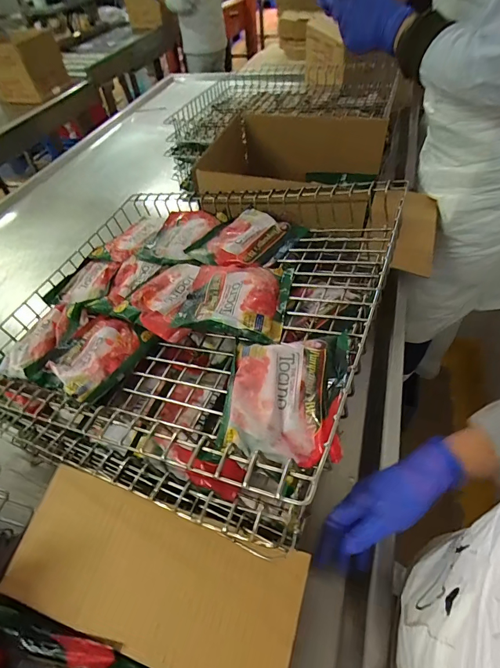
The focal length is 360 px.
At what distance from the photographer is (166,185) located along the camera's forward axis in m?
1.055

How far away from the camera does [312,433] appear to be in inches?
12.59

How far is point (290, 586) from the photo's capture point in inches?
13.00

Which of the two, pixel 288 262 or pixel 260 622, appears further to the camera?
pixel 288 262

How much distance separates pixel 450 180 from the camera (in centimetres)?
73.6

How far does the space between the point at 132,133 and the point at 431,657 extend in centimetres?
155.1

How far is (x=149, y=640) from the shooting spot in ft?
1.085

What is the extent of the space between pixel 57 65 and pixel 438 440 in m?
2.282

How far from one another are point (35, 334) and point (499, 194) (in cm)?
83.8

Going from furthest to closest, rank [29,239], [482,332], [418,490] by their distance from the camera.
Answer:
[482,332], [29,239], [418,490]

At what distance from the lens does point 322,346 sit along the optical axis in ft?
1.251

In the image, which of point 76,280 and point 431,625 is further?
point 76,280

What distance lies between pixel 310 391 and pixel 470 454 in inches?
6.95

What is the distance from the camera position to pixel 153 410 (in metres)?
0.439

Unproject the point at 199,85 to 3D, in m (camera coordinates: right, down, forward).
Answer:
(-0.211, -1.044, 1.524)

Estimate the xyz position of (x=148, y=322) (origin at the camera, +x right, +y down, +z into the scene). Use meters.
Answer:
(-0.128, -0.015, 0.459)

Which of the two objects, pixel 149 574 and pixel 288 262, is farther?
pixel 288 262

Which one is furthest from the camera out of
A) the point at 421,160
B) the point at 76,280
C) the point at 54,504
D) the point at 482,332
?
the point at 482,332

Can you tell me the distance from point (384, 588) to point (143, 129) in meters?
1.490

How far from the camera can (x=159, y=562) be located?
0.355 m

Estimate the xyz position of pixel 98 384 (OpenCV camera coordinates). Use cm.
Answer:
(-17.8, 6.0, 42.8)

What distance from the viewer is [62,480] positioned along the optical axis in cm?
40.5

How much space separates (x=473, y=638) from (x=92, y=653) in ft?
1.047
